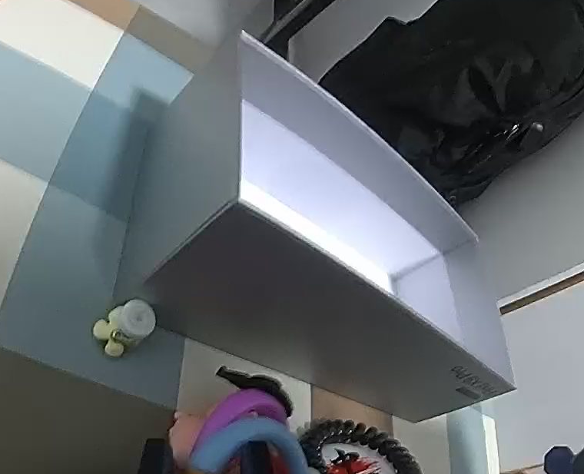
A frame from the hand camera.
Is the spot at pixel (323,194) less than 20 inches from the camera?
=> Yep
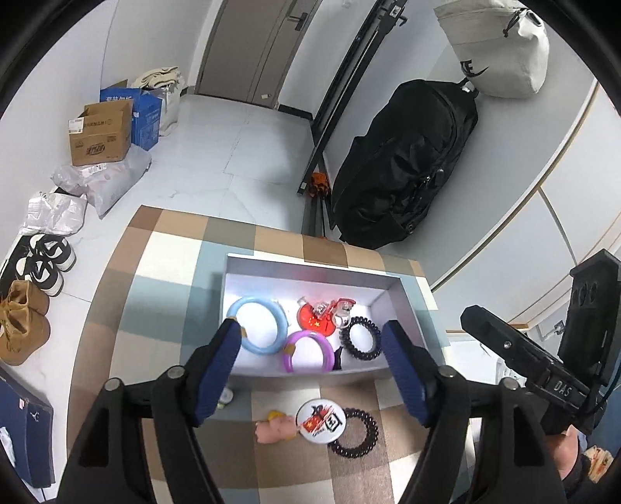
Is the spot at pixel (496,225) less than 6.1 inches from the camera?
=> Nope
